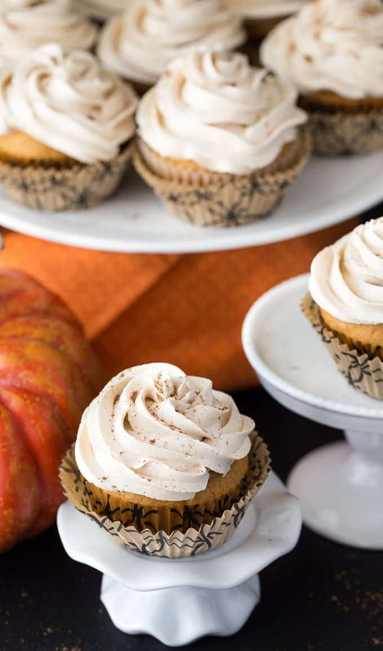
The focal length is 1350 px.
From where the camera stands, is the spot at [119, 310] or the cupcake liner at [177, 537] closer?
The cupcake liner at [177, 537]
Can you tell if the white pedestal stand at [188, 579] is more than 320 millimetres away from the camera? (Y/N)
Y
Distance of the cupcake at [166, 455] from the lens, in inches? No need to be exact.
Approx. 19 inches
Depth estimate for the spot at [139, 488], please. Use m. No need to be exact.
Approx. 0.49 metres
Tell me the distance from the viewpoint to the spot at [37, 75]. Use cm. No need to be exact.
Approx. 64 centimetres
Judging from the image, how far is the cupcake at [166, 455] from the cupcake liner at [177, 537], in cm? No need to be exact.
Approx. 3 centimetres
